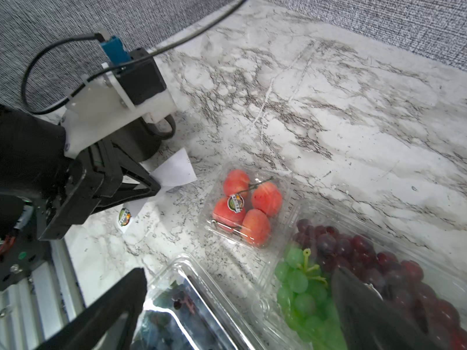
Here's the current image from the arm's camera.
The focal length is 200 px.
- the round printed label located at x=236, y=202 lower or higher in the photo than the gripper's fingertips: higher
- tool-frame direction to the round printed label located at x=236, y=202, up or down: down
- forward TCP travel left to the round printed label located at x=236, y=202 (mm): 152
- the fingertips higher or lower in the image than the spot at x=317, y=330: higher
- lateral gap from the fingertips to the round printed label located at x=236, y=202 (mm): 7 left
